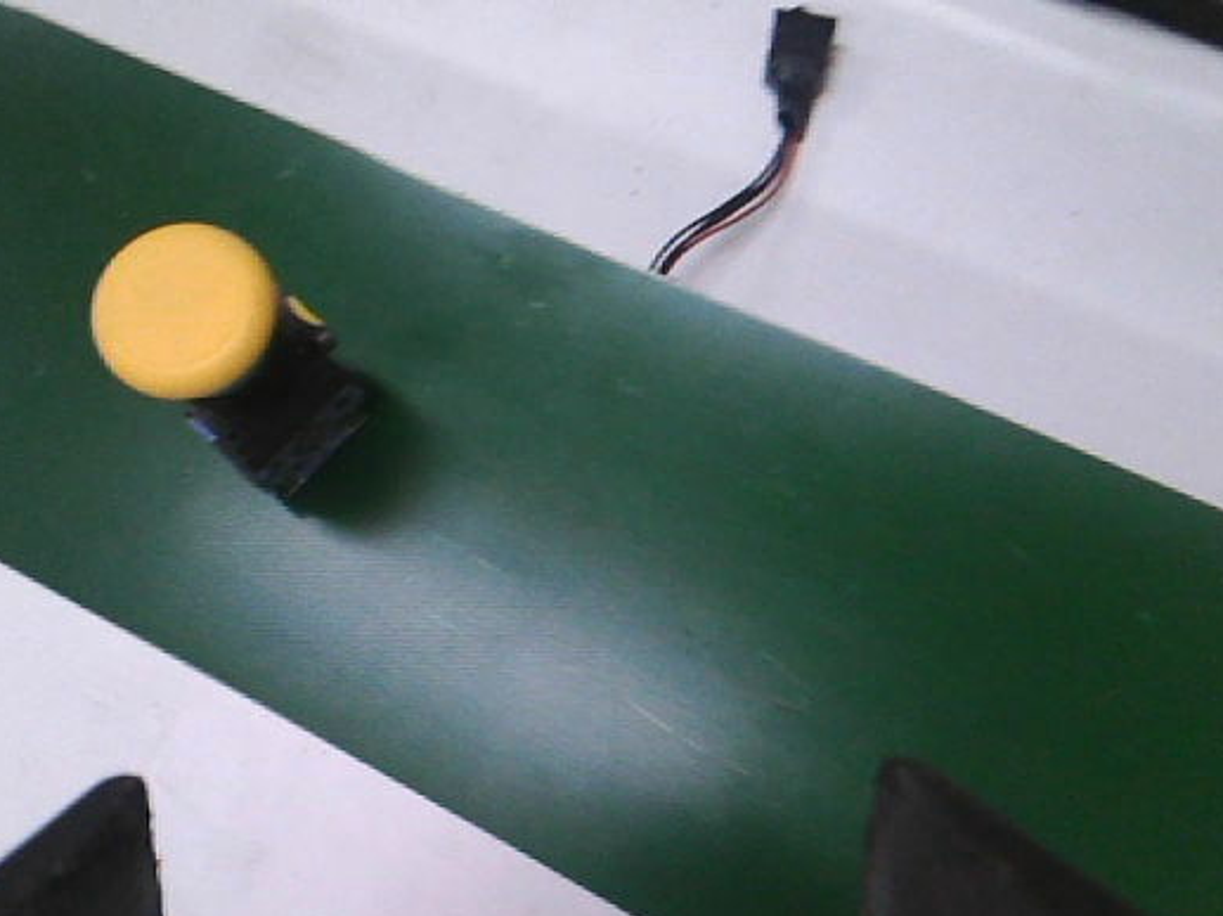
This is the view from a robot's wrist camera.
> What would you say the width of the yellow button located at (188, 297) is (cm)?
3.6cm.
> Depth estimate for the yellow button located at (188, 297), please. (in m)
0.226m.
